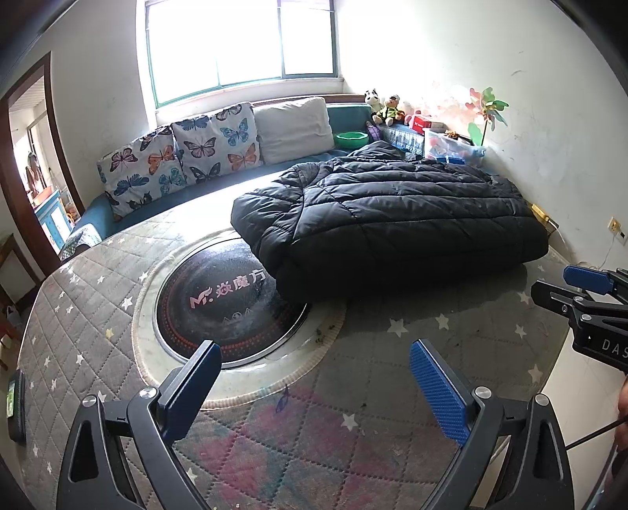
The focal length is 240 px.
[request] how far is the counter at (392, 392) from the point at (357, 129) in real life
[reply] About 295.9 centimeters
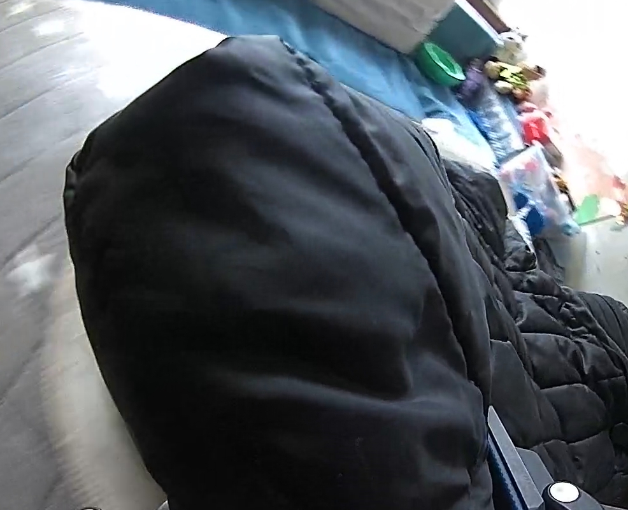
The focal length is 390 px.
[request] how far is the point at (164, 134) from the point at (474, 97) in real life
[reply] About 289.9 centimeters
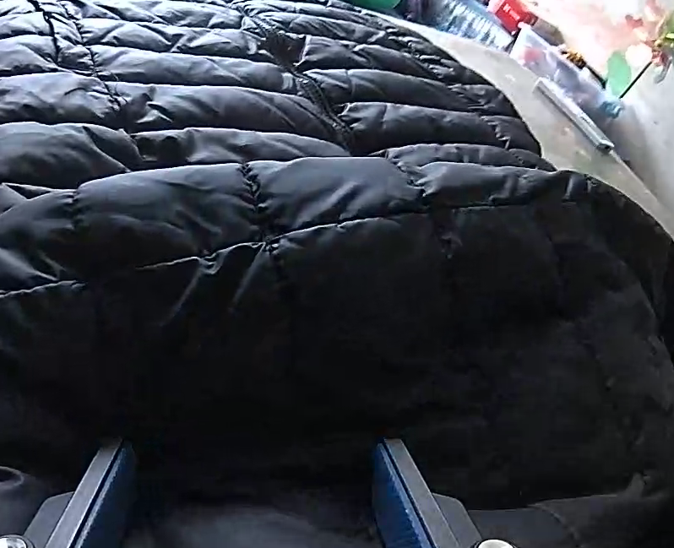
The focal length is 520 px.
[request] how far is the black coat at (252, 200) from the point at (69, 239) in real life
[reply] About 4.8 centimeters
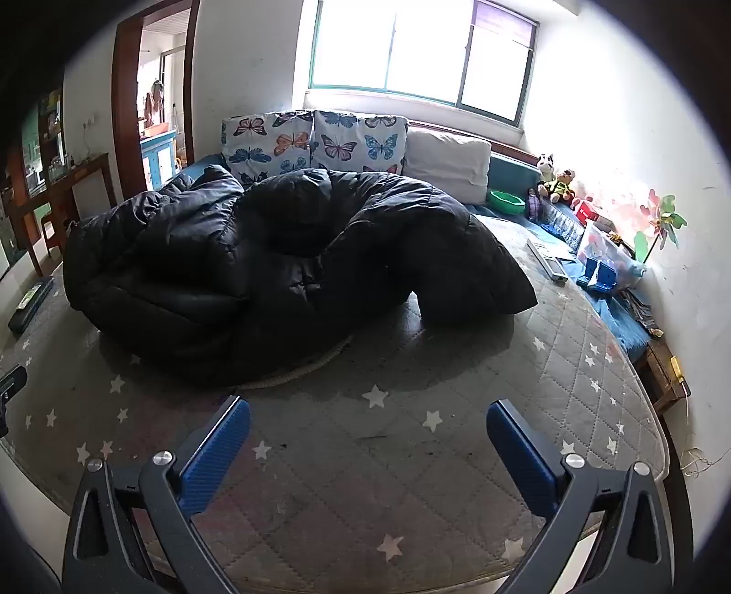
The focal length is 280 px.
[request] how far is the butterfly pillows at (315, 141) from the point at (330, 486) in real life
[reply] About 151.0 centimeters
